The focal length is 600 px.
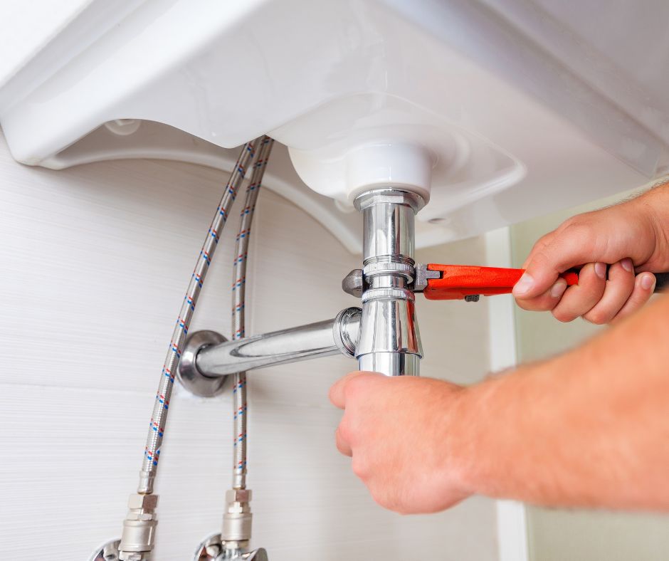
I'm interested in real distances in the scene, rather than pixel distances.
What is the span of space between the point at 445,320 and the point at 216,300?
0.36 metres

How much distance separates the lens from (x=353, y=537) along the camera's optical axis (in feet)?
2.14

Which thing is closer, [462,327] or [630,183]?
[630,183]

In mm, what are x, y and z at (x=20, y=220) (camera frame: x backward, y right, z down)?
(-480, -251, -48)

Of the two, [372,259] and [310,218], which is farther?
[310,218]

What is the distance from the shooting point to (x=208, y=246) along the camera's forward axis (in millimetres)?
503

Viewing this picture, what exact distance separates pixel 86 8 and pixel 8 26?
0.28 ft

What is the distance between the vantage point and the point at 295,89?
34 cm

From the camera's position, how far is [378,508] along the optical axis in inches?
27.1

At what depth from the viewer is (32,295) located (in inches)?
18.7

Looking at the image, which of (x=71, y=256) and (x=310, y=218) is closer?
(x=71, y=256)

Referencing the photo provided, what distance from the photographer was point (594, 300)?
1.44 ft

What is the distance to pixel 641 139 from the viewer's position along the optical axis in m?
0.43

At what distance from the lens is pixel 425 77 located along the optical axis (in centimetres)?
33

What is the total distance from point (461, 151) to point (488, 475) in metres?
0.27

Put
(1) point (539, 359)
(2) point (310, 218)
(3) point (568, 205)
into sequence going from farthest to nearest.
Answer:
1. (2) point (310, 218)
2. (3) point (568, 205)
3. (1) point (539, 359)

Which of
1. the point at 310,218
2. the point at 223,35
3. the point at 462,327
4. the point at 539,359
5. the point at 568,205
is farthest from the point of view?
the point at 462,327

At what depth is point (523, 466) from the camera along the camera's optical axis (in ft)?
0.69

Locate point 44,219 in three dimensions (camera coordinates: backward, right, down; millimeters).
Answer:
(-492, -237, -50)

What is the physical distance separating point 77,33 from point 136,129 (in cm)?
16

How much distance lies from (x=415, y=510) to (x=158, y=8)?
0.29 meters

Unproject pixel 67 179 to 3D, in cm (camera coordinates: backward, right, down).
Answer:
(-51, -23, -9)

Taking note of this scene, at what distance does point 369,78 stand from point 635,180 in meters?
0.24
